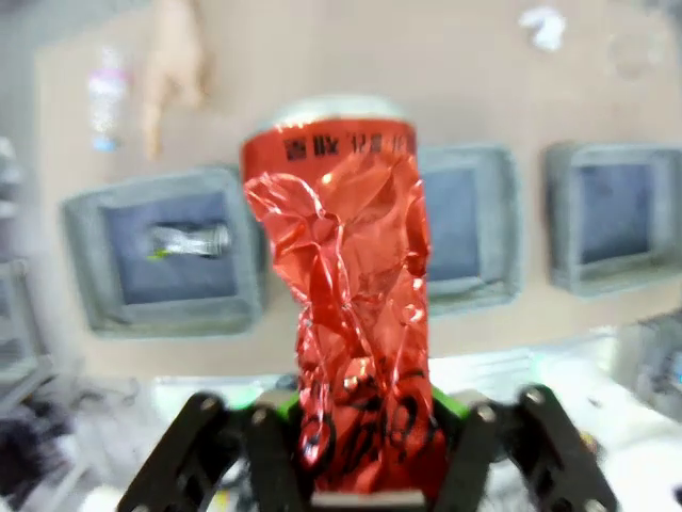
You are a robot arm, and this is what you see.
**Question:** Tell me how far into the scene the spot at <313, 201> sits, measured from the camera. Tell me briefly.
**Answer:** Around 95 millimeters.

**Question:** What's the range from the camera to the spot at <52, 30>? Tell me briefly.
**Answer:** Approximately 445 millimeters.

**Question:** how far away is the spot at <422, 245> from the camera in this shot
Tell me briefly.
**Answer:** Around 103 millimeters.

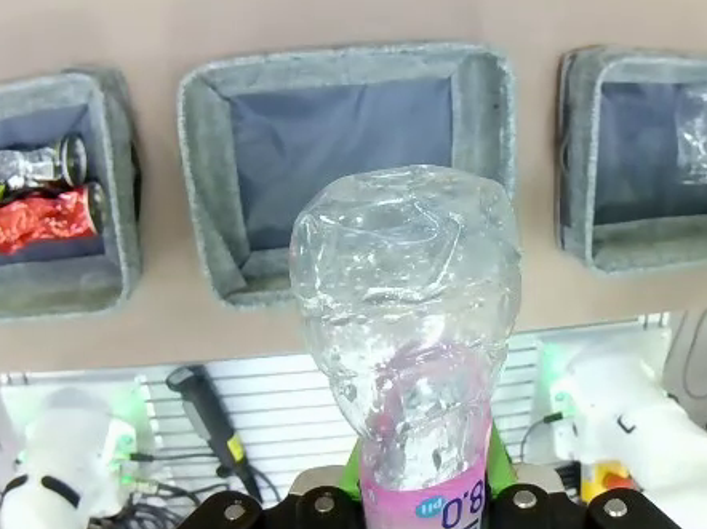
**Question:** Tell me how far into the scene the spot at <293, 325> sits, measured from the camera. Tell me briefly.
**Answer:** Around 626 millimeters.

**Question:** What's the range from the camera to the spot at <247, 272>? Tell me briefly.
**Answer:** Approximately 577 millimeters.

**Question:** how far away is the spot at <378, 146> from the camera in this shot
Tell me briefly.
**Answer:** Around 559 millimeters.

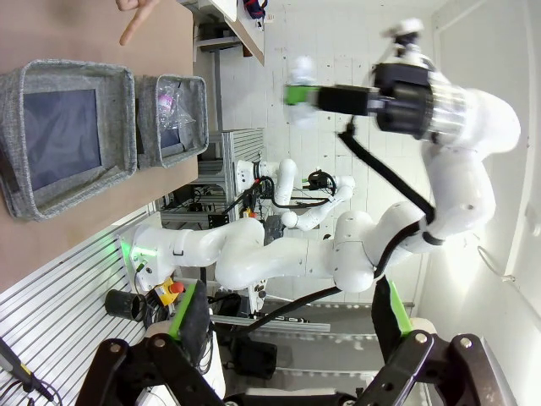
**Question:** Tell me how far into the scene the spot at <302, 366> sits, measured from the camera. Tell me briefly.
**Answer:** Around 3175 millimeters.

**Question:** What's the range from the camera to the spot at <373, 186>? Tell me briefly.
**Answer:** Approximately 3484 millimeters.

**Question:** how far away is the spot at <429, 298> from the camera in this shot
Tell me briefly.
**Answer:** Around 3294 millimeters.

